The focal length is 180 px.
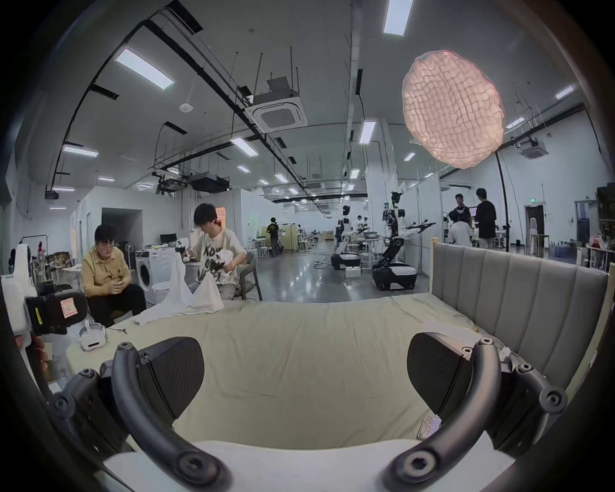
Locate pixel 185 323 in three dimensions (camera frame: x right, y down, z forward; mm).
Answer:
(-706, 443, 839)

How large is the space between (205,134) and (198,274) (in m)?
6.445

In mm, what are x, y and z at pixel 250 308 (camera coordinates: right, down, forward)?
(-373, 403, 1108)

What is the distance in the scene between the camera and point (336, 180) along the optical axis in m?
7.833

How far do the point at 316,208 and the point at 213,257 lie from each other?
6.655 m

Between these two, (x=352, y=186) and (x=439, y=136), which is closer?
(x=439, y=136)

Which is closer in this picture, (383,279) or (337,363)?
(337,363)

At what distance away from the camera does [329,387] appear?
0.448 m

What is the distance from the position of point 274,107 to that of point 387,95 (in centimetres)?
381.5

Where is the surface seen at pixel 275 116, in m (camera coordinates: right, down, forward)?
(-0.635, -2.544, 2.946)

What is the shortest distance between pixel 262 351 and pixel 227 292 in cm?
96.3

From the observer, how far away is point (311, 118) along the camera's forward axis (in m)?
5.421

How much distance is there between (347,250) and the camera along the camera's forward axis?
184.93 inches

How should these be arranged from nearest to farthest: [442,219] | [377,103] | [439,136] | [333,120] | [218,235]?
[439,136] → [218,235] → [442,219] → [377,103] → [333,120]

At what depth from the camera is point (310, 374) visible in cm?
51.2

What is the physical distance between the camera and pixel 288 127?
339.9 centimetres

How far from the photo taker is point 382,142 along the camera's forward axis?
5538 millimetres

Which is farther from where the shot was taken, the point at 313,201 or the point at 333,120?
the point at 313,201

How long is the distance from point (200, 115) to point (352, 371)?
7124mm

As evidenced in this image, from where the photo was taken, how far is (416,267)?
11.265 ft

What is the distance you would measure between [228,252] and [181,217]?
23.905 ft

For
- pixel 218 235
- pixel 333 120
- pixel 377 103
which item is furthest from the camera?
pixel 333 120

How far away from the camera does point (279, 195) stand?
26.077ft
